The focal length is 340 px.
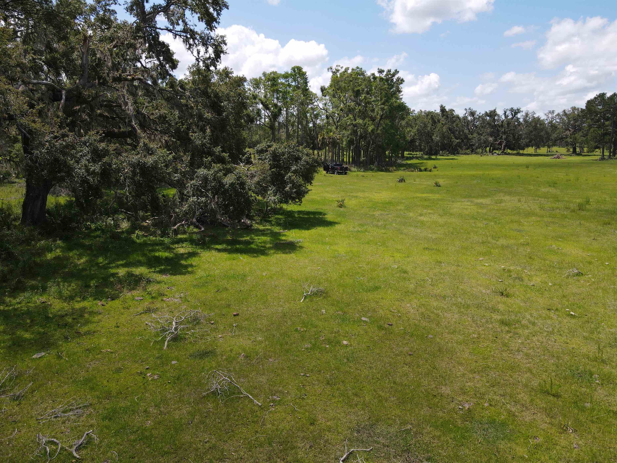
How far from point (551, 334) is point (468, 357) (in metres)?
2.79

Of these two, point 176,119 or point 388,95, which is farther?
point 388,95

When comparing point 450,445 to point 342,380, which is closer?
point 450,445

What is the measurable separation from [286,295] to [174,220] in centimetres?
884

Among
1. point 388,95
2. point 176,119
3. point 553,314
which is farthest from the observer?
point 388,95

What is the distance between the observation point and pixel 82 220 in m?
16.1

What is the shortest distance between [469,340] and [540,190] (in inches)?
1256

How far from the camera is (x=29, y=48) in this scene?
15.2m

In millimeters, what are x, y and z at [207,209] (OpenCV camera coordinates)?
(-4824, -1036, 16266)

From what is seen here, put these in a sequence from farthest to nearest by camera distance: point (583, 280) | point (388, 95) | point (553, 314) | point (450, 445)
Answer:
point (388, 95)
point (583, 280)
point (553, 314)
point (450, 445)

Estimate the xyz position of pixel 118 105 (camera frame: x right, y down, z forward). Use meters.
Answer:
(-9.74, -6.45, 17.34)

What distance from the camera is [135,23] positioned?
17.5 metres

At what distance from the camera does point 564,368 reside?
7.52 metres

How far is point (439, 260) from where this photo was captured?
14.5 m

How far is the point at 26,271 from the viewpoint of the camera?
11.5 m

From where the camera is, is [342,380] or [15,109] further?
[15,109]

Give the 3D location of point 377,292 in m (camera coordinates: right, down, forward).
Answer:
(2.35, 2.06, 11.54)

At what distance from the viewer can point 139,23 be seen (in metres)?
17.6

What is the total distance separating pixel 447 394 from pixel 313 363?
281cm

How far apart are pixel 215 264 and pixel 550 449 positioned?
460 inches

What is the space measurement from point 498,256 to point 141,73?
20128 mm

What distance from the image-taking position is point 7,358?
736 cm

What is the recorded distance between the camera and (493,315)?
9914mm
